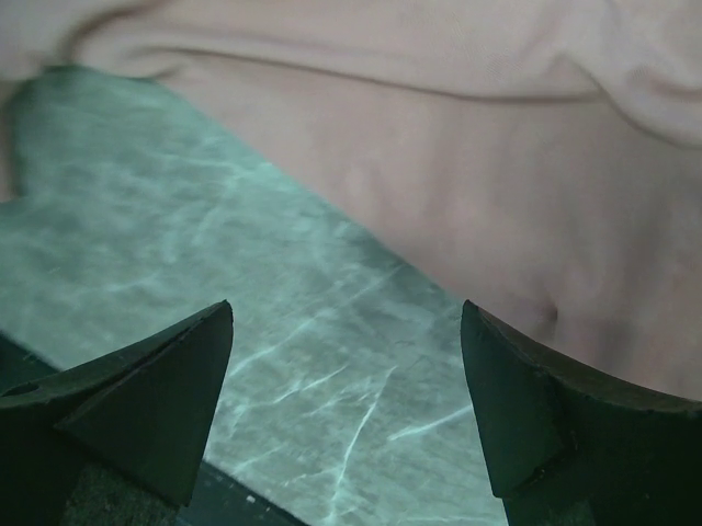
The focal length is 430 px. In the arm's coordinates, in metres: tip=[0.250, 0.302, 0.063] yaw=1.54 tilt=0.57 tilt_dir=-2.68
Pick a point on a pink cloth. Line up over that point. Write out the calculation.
Pink cloth: pixel (512, 141)
Where the gripper would land: (382, 261)
Offset right in the picture ~ 0.050 m
Offset up in the picture ~ 0.054 m
Picture right, in the arm's axes = (cos(yaw), sin(yaw)) = (cos(1.54), sin(1.54)) = (0.031, 1.000)
Picture up, in the arm's axes = (-sin(yaw), cos(yaw)) = (-1.000, 0.031)
Move = offset right * picture right + offset up * picture up = 0.050 * (0.031, 1.000) + 0.054 * (-1.000, 0.031) = (-0.052, 0.052) m
Target = tip + move = (0.250, 0.302) + (-0.052, 0.052) = (0.198, 0.354) m
Length of the move = sqrt((-0.052)**2 + 0.052**2) = 0.074 m
Lined up already (within 0.02 m)? 0.074 >= 0.02, so no
